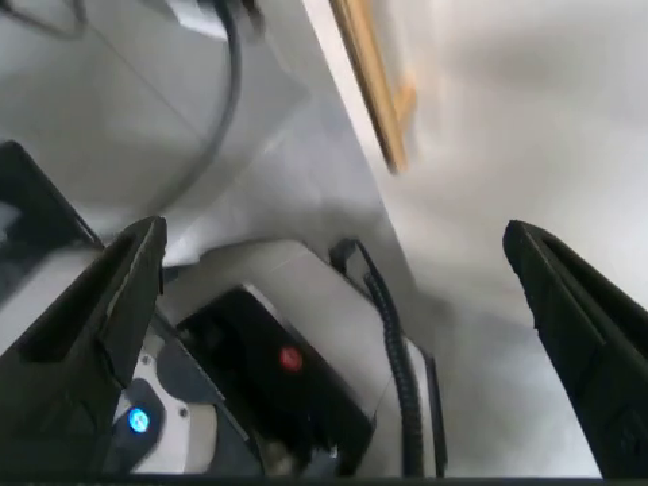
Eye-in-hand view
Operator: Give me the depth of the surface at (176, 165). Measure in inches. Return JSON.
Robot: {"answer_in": 32.7}
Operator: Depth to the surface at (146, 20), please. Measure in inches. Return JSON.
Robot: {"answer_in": 24.7}
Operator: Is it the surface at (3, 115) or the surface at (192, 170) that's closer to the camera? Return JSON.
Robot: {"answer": "surface at (3, 115)"}
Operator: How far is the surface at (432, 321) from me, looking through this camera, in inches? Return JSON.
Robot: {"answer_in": 29.3}
